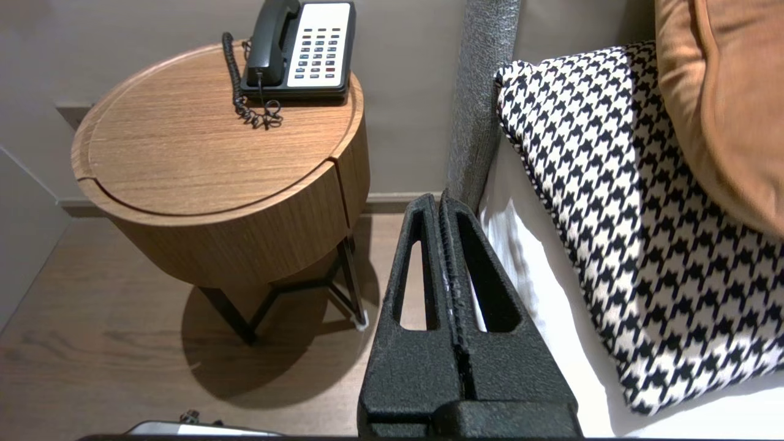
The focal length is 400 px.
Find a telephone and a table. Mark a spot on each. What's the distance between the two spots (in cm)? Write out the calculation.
Telephone: at (301, 51), depth ≈ 58.5 cm
Table: at (203, 152), depth ≈ 51.6 cm
Gap in the image plane ≈ 19.8 cm
Depth gap = 58.5 - 51.6 = 6.9 cm
Straight-line distance = √(gap in the image plane² + depth gap²) = √(19.8² + 6.9²) = 21.0 cm
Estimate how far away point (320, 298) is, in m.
0.985
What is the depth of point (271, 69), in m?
0.540
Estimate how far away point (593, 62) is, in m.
0.426
